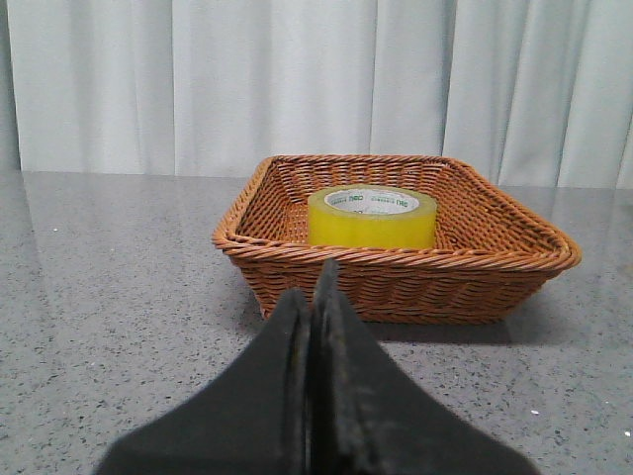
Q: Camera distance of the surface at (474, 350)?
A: about 31.7 cm
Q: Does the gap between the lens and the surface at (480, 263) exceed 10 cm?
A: yep
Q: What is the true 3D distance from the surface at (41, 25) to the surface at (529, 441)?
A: about 81.3 cm
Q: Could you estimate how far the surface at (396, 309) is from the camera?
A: about 32.9 cm
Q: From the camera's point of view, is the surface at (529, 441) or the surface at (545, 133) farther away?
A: the surface at (545, 133)
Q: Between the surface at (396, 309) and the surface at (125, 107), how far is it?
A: about 61.4 cm
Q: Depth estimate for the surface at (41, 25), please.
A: about 72.9 cm
